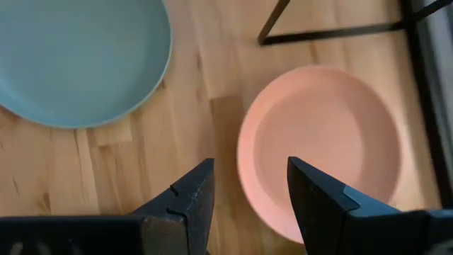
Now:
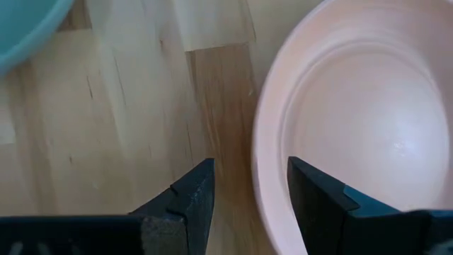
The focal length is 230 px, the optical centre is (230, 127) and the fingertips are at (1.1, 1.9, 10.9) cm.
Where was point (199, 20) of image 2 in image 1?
[216, 83]
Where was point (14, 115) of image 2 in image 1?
[131, 127]
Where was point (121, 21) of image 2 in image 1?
[179, 84]
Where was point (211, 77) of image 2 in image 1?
[221, 114]
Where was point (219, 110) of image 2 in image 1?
[224, 130]
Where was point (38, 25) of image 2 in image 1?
[152, 90]
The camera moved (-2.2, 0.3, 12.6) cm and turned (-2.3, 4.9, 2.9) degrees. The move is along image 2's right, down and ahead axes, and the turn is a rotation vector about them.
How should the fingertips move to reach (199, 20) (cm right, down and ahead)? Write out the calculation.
Match in image 1: (216, 83)
Lens distortion: small
With the camera's turn undone = (216, 83) rotated by (2.3, -4.9, -2.9) degrees = (193, 74)
Shift in y = 74 - 20 = 54 px
Pixels from centre = 74 - 127 = -53 px
Depth = (focal length · move down - pixels from centre · move ahead) / shift = (230 · 0.3 - (-53) · 12.6) / 54 = (69 - (-667.8)) / 54 = 736.8 / 54 = 13.6 cm
Right of the camera = (x - centre x) · depth / focal length = (199 - 230) · 13.6 / 230 = -1.8 cm
Down from the camera = (y - centre y) · depth / focal length = (20 - 127) · 13.6 / 230 = -6.3 cm
From the fingertips = (right, down, depth) - fingertips = (-1.8, -6.3, 13.6) - (1.1, 1.9, 10.9) = (-2.9, -8.2, 2.7) cm
Is that point where the fingertips would close? no
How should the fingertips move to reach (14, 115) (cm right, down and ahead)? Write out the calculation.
Match in image 1: (131, 127)
Lens distortion: small
With the camera's turn undone = (131, 127) rotated by (2.3, -4.9, -2.9) degrees = (107, 123)
Shift in x = 107 - 14 = 93 px
Pixels from centre = 107 - 230 = -123 px
Depth = (focal length · move right - pixels from centre · move ahead) / shift = (230 · (-2.2) - (-123) · 12.6) / 93 = (-506 - (-1549.8)) / 93 = 1043.8 / 93 = 11.2 cm
Right of the camera ≈ -10.7 cm
Down from the camera ≈ -0.6 cm
From the fingertips = (right, down, depth) - fingertips = (-10.7, -0.6, 11.2) - (1.1, 1.9, 10.9) = (-11.8, -2.5, 0.3) cm
Is that point where the fingertips would close? no
